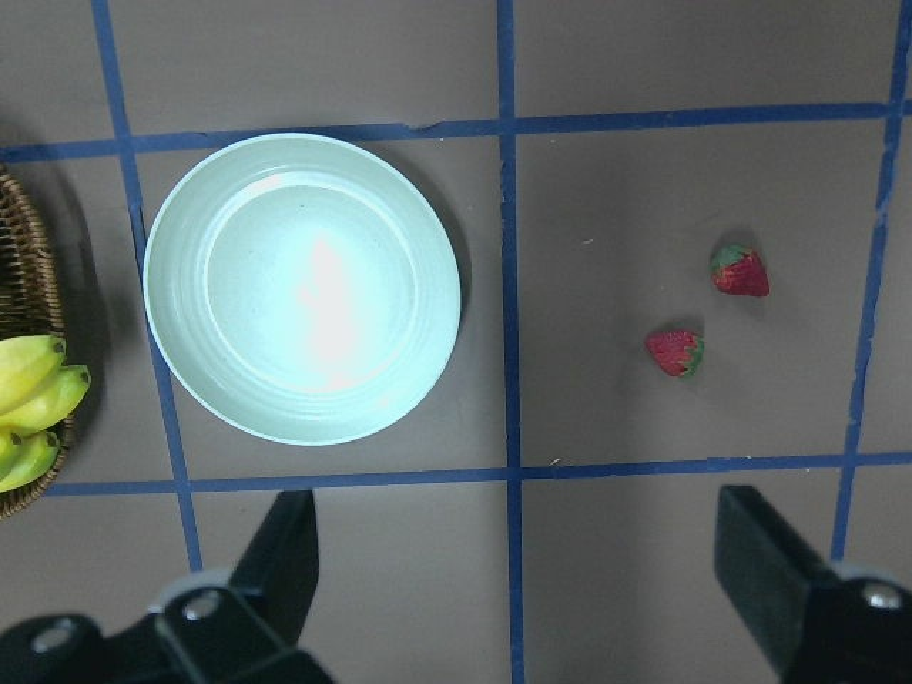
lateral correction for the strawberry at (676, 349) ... right
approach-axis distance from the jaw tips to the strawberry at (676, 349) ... 27.2 centimeters
